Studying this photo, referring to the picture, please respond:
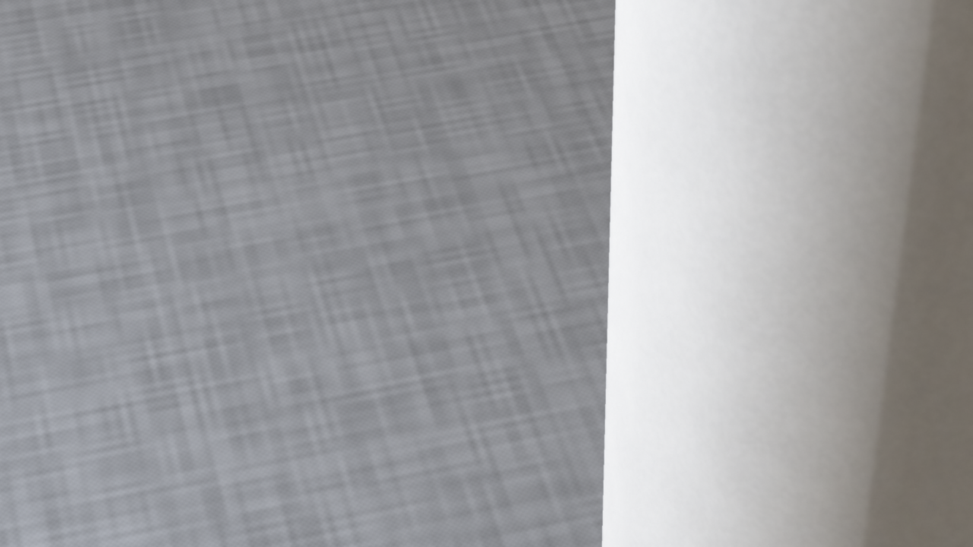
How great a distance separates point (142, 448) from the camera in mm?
1036

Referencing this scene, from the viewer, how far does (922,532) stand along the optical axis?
0.895ft

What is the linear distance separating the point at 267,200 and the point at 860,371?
2.933 feet

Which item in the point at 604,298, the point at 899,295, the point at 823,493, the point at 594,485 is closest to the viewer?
the point at 899,295

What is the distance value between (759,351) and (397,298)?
2.742ft

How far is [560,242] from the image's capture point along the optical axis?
44.16 inches

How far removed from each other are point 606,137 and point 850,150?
3.056 feet

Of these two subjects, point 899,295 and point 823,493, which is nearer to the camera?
point 899,295

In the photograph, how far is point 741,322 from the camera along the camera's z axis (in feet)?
0.862

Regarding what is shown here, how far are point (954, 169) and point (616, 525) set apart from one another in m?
0.092

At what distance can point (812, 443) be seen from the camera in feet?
0.881

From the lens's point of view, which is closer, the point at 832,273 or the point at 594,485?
the point at 832,273

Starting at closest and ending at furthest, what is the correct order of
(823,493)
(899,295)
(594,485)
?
(899,295) < (823,493) < (594,485)

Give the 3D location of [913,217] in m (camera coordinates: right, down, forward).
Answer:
(0.042, -0.005, 0.243)

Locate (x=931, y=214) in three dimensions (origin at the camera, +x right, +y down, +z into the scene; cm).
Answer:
(4.3, -0.6, 24.3)

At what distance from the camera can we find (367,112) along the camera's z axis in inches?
46.58

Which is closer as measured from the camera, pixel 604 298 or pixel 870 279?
pixel 870 279

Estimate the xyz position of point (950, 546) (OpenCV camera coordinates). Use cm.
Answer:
(5.1, 3.0, 27.4)

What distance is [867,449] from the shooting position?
265 mm

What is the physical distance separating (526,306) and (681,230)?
32.63 inches

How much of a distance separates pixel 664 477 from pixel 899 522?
1.23 inches

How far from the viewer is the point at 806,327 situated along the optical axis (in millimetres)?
259

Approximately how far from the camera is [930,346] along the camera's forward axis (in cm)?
25.4
